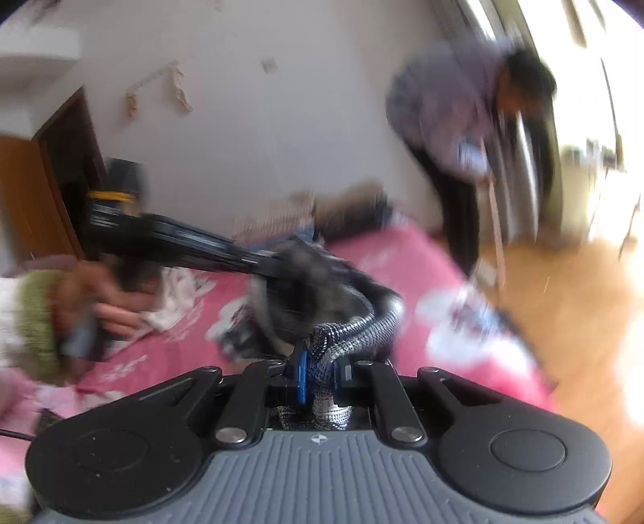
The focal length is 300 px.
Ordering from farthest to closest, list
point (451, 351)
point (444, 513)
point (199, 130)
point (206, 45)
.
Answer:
point (199, 130) > point (206, 45) > point (451, 351) > point (444, 513)

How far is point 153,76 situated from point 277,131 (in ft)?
3.285

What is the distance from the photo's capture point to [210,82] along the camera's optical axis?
58.77 inches

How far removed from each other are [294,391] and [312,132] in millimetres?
1852

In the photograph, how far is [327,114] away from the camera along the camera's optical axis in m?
1.620

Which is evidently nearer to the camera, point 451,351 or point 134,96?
point 451,351

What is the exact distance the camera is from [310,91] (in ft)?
5.050

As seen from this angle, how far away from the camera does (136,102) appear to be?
153.2 centimetres

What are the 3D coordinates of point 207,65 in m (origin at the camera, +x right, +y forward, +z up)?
(-0.711, 1.425, 1.315)

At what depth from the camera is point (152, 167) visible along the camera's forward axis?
1823 millimetres

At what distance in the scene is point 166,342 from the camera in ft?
2.513

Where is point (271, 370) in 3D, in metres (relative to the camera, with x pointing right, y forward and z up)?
(-0.016, 0.091, -0.030)

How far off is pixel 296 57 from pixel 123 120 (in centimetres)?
132.1

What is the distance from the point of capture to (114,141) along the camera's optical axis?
66.61 inches

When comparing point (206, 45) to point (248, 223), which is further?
point (206, 45)

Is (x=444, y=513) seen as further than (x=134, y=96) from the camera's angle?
No

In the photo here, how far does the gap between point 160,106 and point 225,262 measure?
1.999 meters

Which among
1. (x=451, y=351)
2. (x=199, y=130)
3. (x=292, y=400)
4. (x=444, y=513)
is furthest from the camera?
(x=199, y=130)

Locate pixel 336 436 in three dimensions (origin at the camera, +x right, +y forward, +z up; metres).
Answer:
(0.003, 0.058, -0.035)

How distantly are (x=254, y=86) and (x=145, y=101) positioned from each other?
0.812 metres

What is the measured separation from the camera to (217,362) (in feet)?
2.089

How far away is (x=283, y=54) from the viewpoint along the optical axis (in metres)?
1.398

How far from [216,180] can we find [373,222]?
1.306 metres
